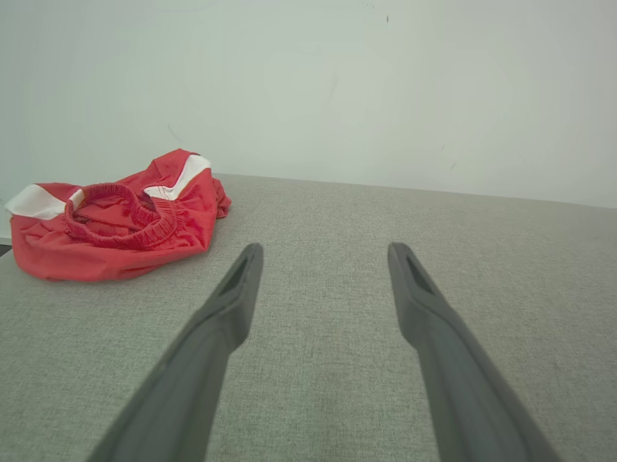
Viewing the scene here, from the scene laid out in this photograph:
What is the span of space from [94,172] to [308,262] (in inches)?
26.00

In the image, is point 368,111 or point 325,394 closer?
point 325,394

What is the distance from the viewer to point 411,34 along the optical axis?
54.3cm

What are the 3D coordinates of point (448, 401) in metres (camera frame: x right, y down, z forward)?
(0.029, 0.036, 0.061)

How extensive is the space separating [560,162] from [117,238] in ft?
2.57

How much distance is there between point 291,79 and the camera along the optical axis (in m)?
0.59

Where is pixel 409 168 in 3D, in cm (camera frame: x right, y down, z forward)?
(21.3, -13.1, 65.1)

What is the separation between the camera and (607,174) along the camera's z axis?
616 mm

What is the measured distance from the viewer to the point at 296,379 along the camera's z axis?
0.20m

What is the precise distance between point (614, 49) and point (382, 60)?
42.0cm

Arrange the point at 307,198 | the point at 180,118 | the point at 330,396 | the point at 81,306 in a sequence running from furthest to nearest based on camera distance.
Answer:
the point at 180,118
the point at 307,198
the point at 81,306
the point at 330,396

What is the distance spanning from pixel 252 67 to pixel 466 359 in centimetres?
63.6

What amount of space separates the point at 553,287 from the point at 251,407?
0.28 meters

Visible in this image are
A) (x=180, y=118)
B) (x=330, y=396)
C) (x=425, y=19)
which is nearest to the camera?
(x=330, y=396)

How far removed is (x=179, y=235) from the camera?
290mm

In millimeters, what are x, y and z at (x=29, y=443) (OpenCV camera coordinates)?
(-157, 120, 167)

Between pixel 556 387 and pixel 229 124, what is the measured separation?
639 millimetres

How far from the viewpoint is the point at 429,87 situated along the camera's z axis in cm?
57.9

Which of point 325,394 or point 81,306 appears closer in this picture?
point 325,394

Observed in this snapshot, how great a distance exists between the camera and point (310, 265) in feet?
0.94

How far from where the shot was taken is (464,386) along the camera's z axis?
0.06 meters

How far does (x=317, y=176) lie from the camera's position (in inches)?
26.55

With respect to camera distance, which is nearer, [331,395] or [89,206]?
[331,395]
